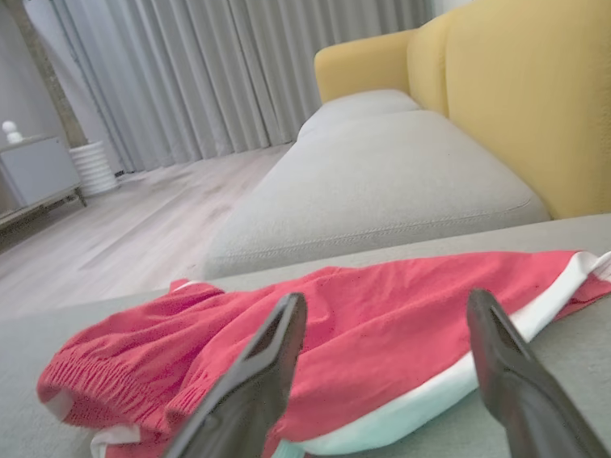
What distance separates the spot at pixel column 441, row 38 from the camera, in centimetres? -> Approximately 145.7 centimetres.
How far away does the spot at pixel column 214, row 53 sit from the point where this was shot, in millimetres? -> It's about 3578 millimetres away.
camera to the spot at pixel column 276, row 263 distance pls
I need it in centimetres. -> About 60.6 centimetres.
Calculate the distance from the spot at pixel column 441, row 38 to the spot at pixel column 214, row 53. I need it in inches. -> 100.2 inches
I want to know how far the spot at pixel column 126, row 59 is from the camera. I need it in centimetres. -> The camera is 369.3 centimetres from the spot at pixel column 126, row 59.
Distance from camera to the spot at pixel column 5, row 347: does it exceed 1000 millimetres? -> no
